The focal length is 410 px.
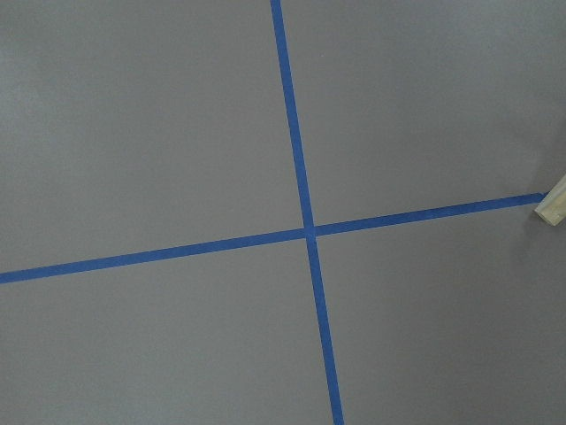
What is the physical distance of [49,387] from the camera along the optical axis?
397 millimetres

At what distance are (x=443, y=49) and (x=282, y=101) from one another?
170 mm

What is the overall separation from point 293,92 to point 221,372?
0.28 metres

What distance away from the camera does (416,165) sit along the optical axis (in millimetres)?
409

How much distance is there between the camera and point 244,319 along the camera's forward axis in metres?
0.40

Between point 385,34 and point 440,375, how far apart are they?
0.34 m

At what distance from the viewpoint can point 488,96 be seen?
0.41 meters

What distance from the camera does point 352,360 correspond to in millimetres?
402

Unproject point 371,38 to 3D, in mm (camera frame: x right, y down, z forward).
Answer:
(88, -176, 411)

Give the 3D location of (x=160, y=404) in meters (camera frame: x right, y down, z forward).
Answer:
(-0.119, 0.183, 0.398)

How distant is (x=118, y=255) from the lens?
1.316ft

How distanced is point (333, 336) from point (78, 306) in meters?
0.25

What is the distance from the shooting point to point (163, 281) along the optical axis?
40.1 centimetres

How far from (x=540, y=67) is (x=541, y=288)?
221 millimetres

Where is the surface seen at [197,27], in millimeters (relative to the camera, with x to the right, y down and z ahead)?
(-85, -187, 409)

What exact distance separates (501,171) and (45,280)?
46.2cm

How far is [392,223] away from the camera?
0.41m

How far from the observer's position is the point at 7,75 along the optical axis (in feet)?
1.33
